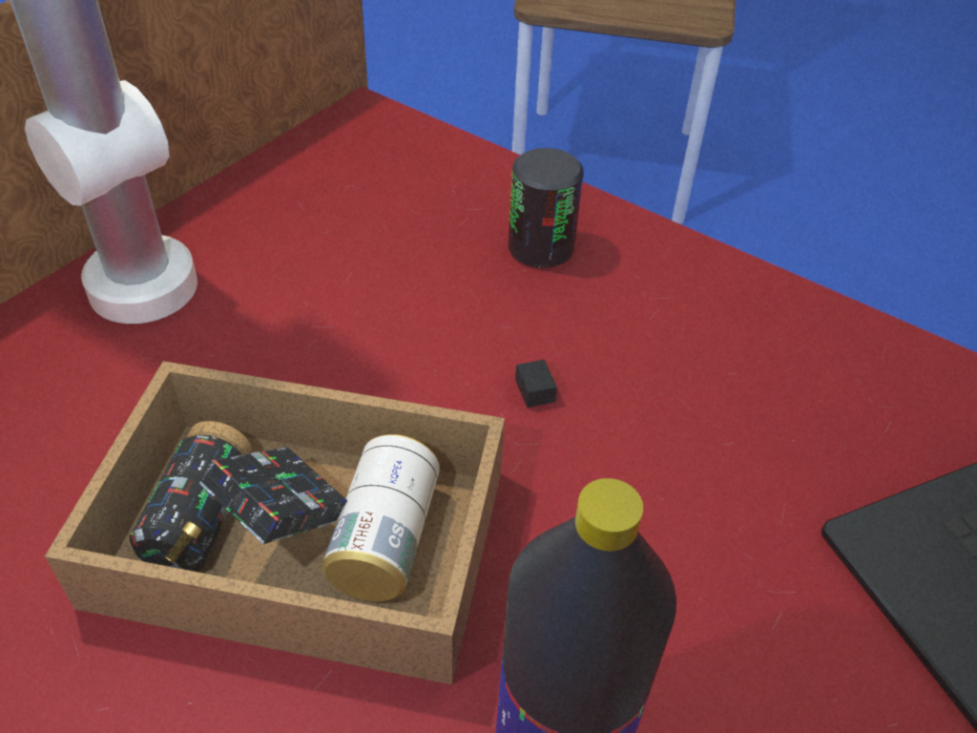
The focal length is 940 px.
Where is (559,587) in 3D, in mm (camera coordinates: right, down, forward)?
(35, 107, 458)

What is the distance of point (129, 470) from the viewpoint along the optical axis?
763 millimetres

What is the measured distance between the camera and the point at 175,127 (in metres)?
1.050

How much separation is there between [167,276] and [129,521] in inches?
11.06

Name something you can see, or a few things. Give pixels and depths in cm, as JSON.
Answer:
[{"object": "bolt", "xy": [183, 540], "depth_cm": 70.7}, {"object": "block", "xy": [535, 383], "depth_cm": 88.2}]

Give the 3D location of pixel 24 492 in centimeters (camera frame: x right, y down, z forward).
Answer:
(-39.7, 10.7, 80.7)

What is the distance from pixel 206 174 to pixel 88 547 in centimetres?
54.6

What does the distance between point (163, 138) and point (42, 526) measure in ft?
1.169

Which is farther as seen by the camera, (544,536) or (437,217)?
(437,217)

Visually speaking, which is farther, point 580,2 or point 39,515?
point 580,2

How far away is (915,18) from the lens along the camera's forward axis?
9.550 ft

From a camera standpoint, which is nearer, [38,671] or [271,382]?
[38,671]

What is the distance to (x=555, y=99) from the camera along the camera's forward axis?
2519 millimetres

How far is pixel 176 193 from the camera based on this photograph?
1096 mm

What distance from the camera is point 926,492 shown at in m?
0.821

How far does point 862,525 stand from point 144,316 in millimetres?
700

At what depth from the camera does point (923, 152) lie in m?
2.396

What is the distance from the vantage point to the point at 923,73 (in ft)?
8.785
